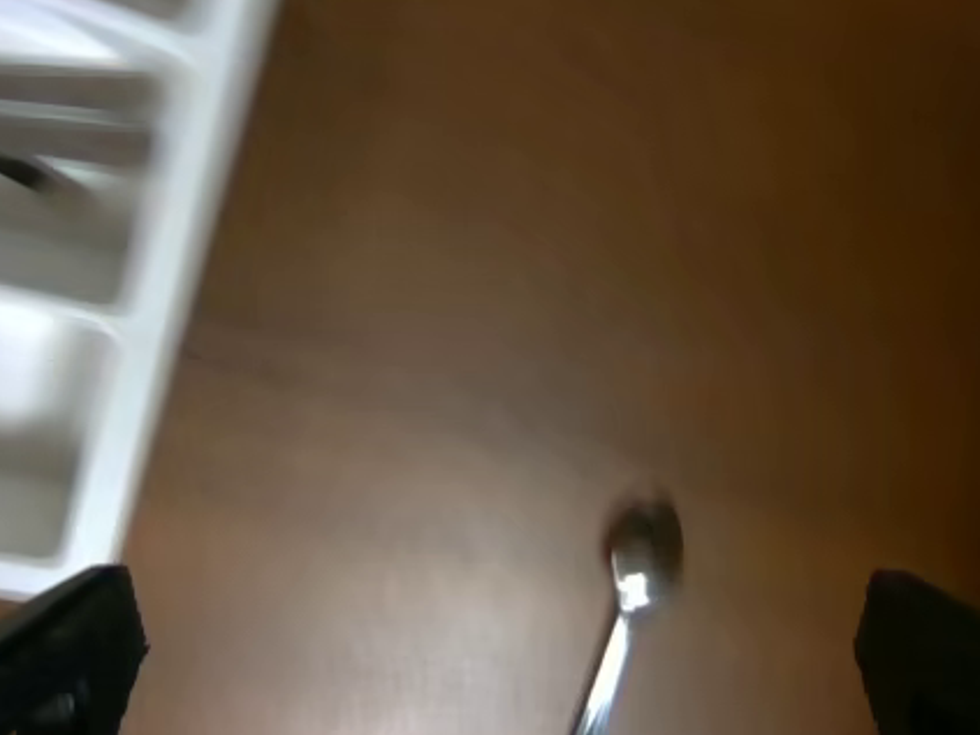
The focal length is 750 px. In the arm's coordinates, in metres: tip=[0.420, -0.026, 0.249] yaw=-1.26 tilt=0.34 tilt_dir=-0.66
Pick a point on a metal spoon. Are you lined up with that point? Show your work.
Metal spoon: at (645, 536)
Spot straight below the gripper: (332, 274)
Gap right in the picture ≈ 0.162 m
Gap up in the picture ≈ -0.152 m
Picture right, in the arm's axes = (cos(yaw), sin(yaw)) = (cos(-1.26), sin(-1.26)) = (0.306, -0.952)
Picture up, in the arm's axes = (-sin(yaw), cos(yaw)) = (0.952, 0.306)
Move = gap right × picture right + gap up × picture up = 0.162 × (0.306, -0.952) + (-0.152) × (0.952, 0.306) = (-0.095, -0.201) m
Goal = tip + move = (0.420, -0.026) + (-0.095, -0.201) = (0.325, -0.227) m
Length of the move = √((-0.095)² + (-0.201)²) = 0.222 m
Lined up (within 0.02 m)? 0.222 ≥ 0.02, so no
